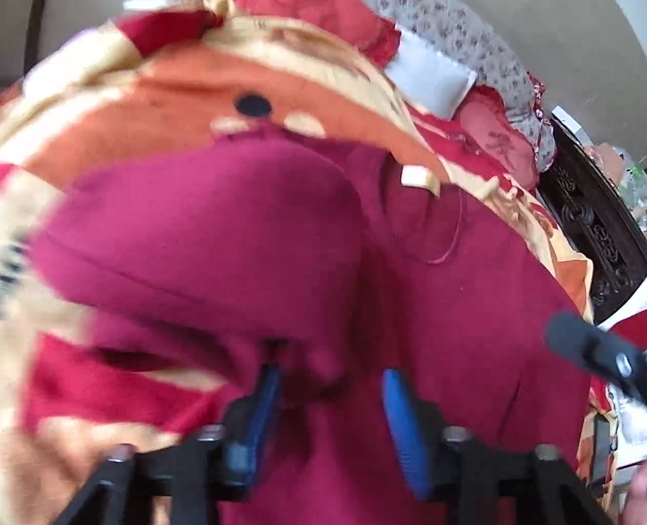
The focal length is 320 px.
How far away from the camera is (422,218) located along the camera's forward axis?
283 mm

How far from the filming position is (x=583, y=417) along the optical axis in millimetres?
223

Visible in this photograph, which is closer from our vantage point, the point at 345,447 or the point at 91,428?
the point at 91,428

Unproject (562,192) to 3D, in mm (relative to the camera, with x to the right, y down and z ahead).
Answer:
(1055, -342, 1077)

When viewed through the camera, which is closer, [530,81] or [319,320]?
[319,320]

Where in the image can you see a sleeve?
[201, 255]

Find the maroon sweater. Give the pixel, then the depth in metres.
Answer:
[473,311], 0.265 metres

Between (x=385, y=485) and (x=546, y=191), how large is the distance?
4.928ft

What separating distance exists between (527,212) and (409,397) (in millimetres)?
499

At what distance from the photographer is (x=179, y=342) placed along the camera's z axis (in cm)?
10.2

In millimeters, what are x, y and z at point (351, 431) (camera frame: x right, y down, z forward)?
(14, 89, 149)

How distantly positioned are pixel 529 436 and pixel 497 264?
18.4 cm

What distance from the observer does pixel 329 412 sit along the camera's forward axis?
0.151 m

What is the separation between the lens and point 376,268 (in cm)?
23.3

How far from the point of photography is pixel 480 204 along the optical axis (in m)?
0.315

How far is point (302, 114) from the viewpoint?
0.272 m

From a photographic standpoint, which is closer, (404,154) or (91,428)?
(91,428)

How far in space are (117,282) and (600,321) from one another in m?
1.343

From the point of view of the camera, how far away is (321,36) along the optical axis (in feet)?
1.310
